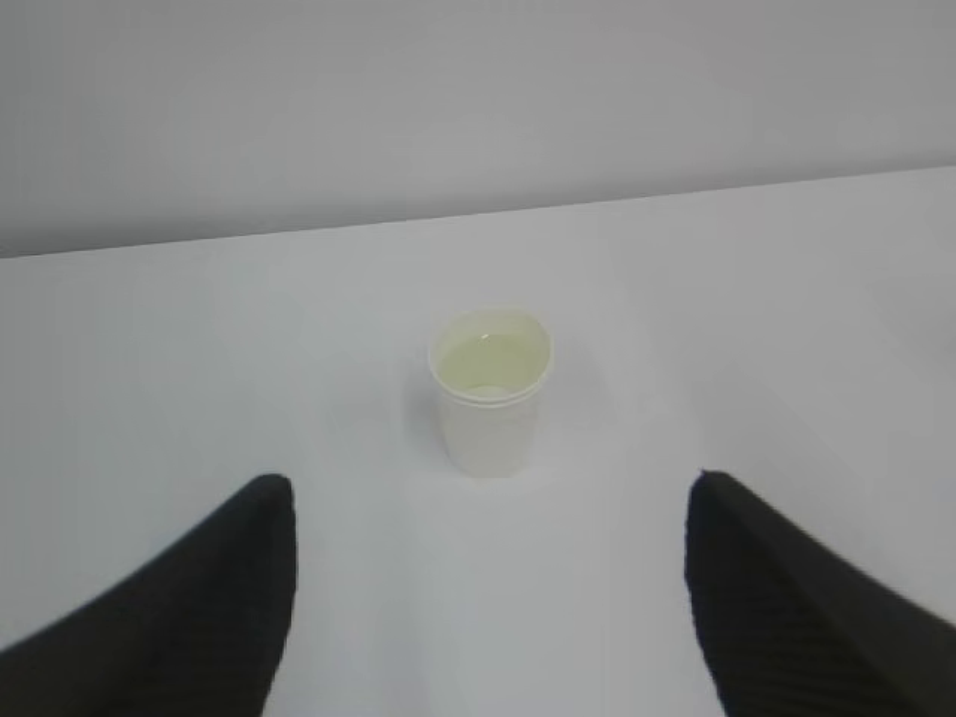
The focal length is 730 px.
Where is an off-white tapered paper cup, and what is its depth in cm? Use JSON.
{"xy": [489, 359], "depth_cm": 44.0}
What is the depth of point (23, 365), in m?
0.501
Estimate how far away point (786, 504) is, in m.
0.424
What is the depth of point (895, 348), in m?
0.517
